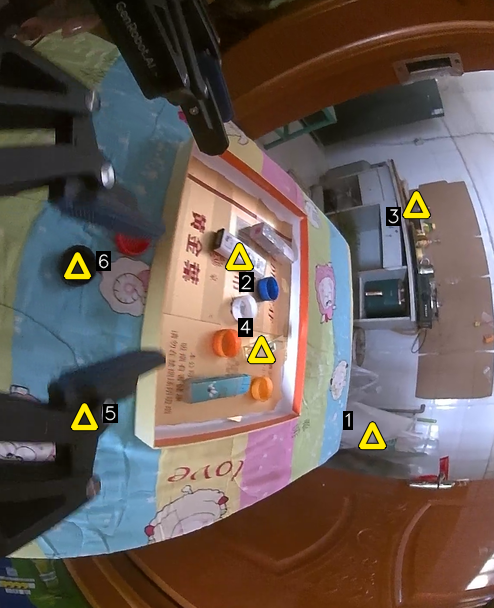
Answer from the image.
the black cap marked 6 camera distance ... 164 millimetres.
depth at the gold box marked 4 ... 299 millimetres.
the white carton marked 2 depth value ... 292 millimetres.
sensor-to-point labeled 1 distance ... 1168 millimetres.
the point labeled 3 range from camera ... 1550 millimetres.
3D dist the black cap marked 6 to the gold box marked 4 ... 209 millimetres.
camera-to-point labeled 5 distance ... 59 millimetres.
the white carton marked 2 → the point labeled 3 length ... 1887 millimetres.
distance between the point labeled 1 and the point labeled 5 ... 1470 millimetres.
